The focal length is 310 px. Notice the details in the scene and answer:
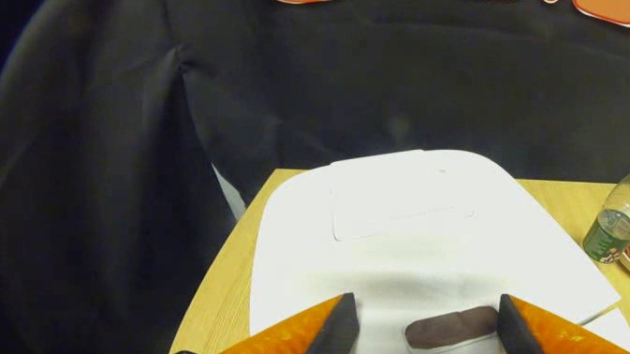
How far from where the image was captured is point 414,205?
21.4 cm

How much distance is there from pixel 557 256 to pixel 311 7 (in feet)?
2.006

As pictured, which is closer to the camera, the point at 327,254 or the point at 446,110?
the point at 327,254

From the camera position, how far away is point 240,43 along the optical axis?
663 millimetres

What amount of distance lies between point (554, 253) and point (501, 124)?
45.3 cm

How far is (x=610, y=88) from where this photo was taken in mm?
335

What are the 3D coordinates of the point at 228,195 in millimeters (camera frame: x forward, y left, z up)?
(1011, 303, -66)

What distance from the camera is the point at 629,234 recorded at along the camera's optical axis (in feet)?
0.595

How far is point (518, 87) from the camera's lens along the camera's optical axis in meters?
0.434

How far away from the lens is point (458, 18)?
1.336ft

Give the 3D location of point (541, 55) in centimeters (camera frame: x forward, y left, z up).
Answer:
(37.6, -37.3, 25.8)

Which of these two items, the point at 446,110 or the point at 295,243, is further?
the point at 446,110

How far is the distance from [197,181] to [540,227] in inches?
34.70

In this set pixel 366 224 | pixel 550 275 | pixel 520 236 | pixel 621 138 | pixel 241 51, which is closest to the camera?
pixel 550 275

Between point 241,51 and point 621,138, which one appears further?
point 241,51

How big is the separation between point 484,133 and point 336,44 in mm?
364

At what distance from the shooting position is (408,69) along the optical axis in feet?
1.677

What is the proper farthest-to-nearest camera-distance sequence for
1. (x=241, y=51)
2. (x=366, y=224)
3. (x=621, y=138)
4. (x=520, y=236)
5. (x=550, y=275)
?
(x=241, y=51) → (x=621, y=138) → (x=366, y=224) → (x=520, y=236) → (x=550, y=275)

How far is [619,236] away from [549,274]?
7.73 inches

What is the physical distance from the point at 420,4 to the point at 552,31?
0.242m

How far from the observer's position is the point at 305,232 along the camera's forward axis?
0.221 metres

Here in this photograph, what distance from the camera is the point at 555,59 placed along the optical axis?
365mm

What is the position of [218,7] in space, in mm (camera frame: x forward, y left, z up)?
(609, 286, 453)
